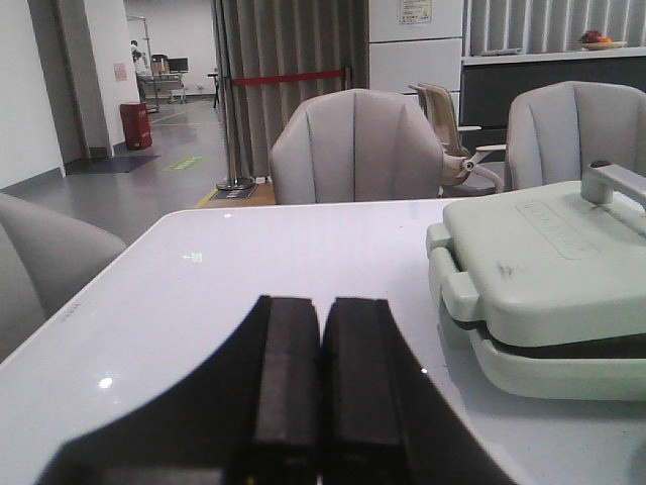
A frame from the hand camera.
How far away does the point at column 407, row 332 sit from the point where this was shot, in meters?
About 0.505 m.
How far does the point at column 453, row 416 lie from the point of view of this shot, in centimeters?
About 7.8 cm from the camera.
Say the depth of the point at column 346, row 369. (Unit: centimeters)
Close to 8.6 cm.
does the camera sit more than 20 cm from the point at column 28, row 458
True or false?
True.
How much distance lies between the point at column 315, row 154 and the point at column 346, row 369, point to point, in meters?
About 1.433 m.
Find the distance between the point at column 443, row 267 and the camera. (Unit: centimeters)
Somewhere near 45.8 cm.
